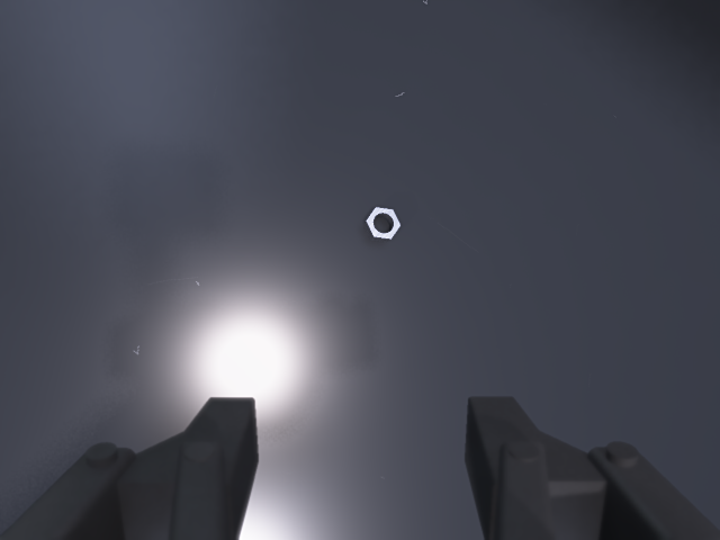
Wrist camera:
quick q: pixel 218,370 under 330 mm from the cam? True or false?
True
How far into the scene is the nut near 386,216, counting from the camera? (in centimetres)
28.0 cm
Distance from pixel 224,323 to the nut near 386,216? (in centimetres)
8.1 cm
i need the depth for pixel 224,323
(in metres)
0.259 m
